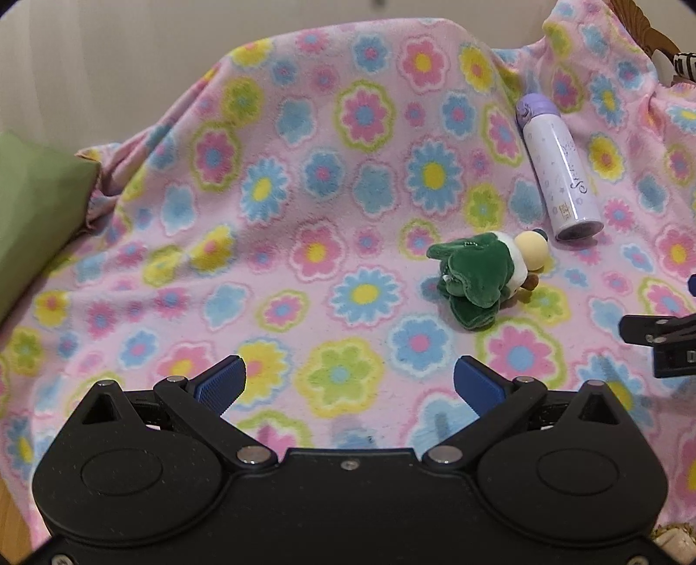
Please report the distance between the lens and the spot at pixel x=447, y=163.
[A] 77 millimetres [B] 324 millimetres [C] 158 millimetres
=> [B] 324 millimetres
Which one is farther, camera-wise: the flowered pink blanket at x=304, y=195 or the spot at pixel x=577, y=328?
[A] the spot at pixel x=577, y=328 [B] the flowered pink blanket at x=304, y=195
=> [B] the flowered pink blanket at x=304, y=195
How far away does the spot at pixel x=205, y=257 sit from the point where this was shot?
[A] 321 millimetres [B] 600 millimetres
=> [A] 321 millimetres
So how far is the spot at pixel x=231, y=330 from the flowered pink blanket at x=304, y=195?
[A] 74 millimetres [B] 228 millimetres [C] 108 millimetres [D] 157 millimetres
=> [D] 157 millimetres
